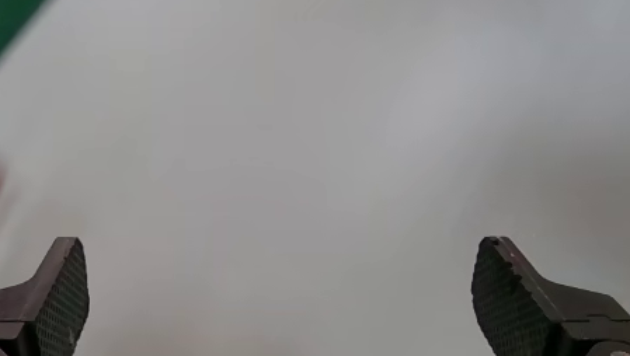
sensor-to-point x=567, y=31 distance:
534 mm
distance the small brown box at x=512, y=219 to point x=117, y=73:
Small brown box not visible
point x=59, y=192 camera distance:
404 mm
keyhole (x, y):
Keyhole not visible
